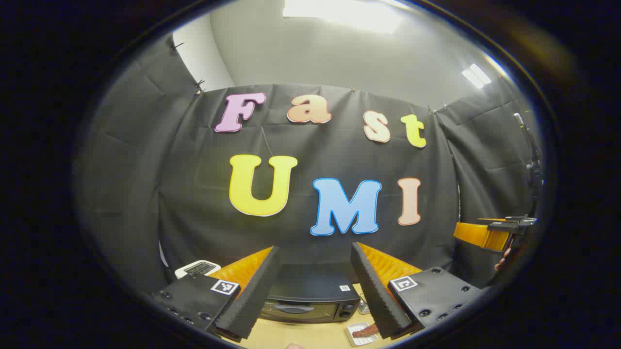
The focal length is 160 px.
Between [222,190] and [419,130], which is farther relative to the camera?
[419,130]

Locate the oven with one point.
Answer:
[310,307]

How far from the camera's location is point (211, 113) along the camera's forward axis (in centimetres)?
79.1

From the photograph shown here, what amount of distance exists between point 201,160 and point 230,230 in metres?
0.470

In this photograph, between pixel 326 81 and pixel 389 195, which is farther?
pixel 326 81

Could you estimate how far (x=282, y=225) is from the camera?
0.686 metres

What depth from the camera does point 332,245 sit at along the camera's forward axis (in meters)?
0.687

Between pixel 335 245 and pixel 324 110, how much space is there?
84.8 cm

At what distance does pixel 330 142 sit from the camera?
79.9 cm

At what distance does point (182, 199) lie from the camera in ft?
2.108

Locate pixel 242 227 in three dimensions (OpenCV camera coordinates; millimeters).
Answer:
(-336, 269, 664)

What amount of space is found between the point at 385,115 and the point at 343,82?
1.740m

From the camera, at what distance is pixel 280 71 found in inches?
75.16

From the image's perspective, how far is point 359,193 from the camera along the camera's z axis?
0.751 metres

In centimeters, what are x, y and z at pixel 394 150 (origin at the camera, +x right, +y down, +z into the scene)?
(49.6, -18.9, 82.6)

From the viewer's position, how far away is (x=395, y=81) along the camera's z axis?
1775 millimetres

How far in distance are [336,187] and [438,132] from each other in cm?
99.9
